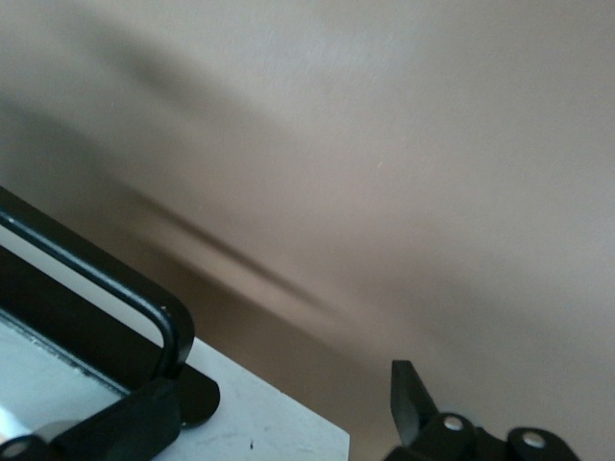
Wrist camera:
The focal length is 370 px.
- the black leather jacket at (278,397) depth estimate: Not in this picture
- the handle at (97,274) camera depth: 12.9cm
